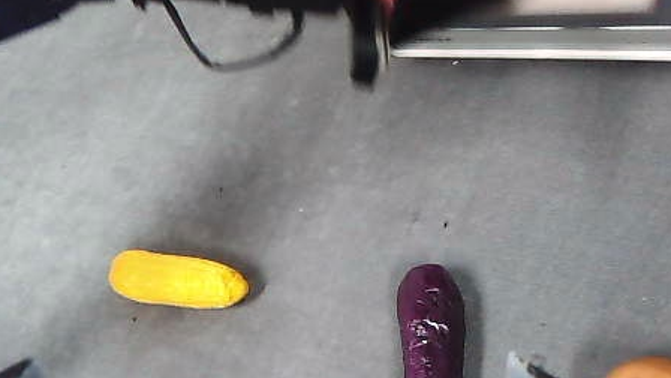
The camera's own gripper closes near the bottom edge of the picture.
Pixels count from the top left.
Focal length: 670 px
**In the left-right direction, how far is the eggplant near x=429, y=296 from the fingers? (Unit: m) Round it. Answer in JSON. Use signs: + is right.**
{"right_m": 0.10}

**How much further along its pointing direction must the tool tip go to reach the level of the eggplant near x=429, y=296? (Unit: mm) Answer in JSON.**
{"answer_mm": 281}

